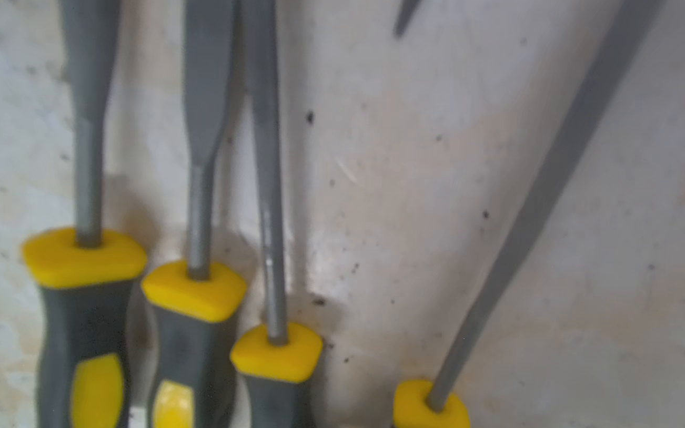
[request] Give me the range from the camera to point (342, 363). Roughly is fine.
[reply] About 7 centimetres.
[request] From where this photo was taken, how far away is point (515, 227)? Roughly is fine.
[reply] About 6 centimetres.
[request] Camera-to-point (450, 141) range? Roughly is fine.
[reply] About 6 centimetres.
[request] Can you estimate how far point (190, 412) is from point (342, 363)? Roughly is fine.
[reply] About 3 centimetres.
[request] How far is point (575, 297) from where the picture was taken? Roughly is fine.
[reply] About 6 centimetres.
[request] Let me know the depth of point (268, 306). Roughly is fine.
[reply] About 7 centimetres.
[request] Estimate how far from the lens point (190, 412) is. Roughly is fine.
[reply] About 7 centimetres.
[request] Please tell me the depth of point (604, 284) as seen from the camera. Roughly is fine.
[reply] About 6 centimetres.
